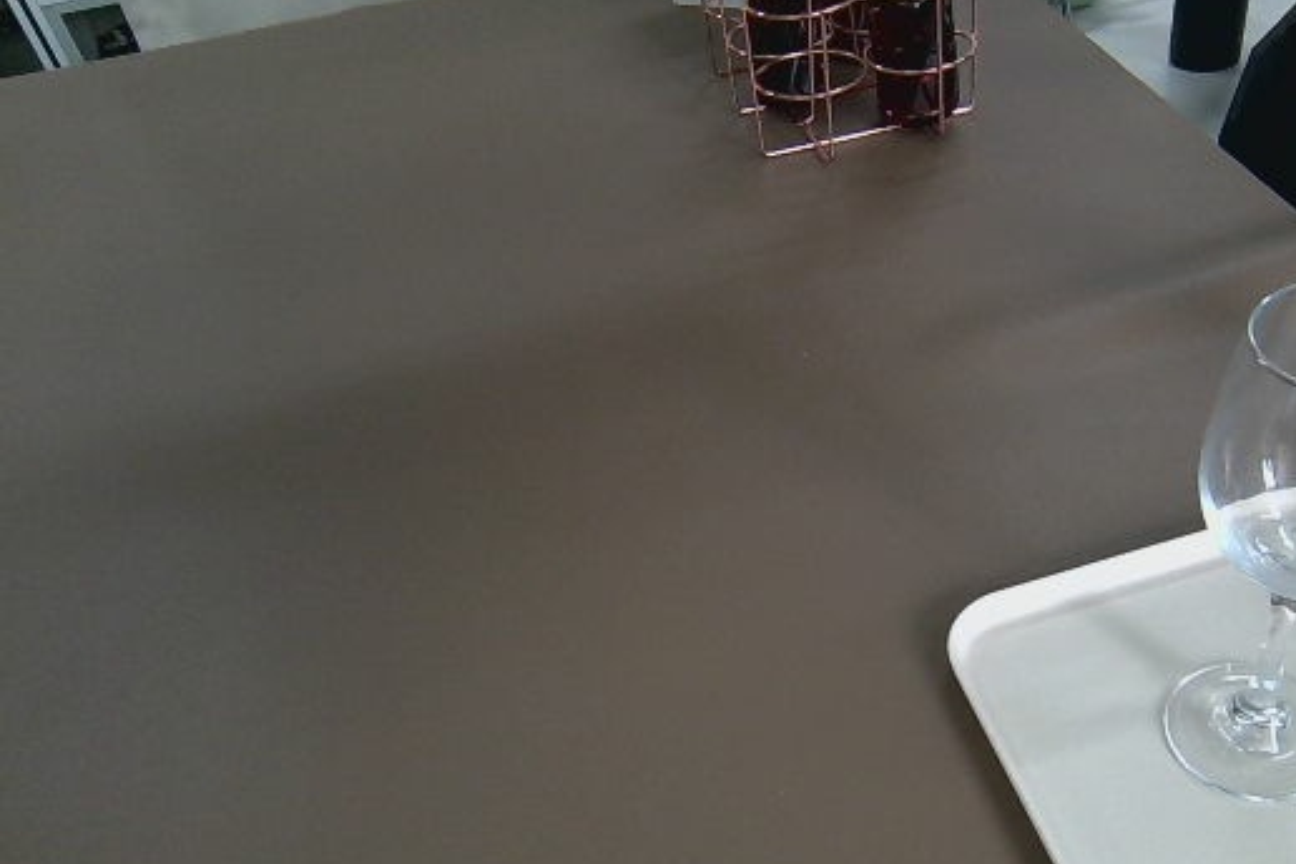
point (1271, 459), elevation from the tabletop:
17 cm.
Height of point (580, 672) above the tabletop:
0 cm.
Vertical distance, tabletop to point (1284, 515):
15 cm.
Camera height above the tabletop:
41 cm.
